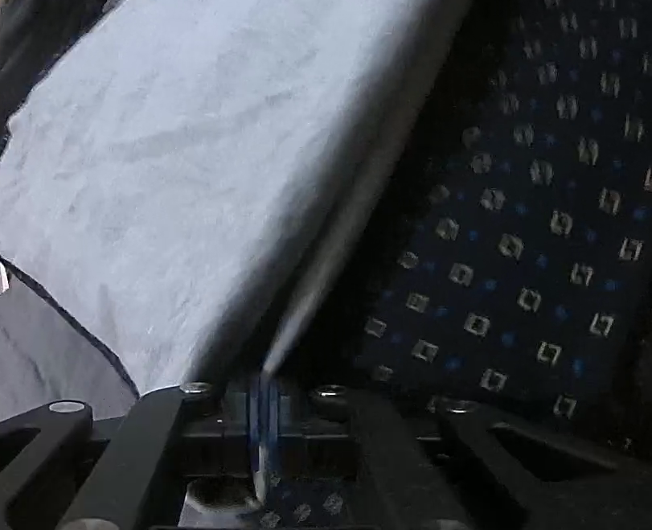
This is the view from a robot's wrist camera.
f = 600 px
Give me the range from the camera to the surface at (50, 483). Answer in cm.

7.9 centimeters.

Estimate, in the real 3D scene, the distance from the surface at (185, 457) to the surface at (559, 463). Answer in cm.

6.2 centimeters.

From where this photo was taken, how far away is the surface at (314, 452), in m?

0.106 meters.

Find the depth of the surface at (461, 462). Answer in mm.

91 millimeters.

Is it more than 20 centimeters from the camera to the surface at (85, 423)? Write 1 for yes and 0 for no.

0

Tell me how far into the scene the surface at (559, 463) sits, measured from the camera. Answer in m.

0.087 meters.

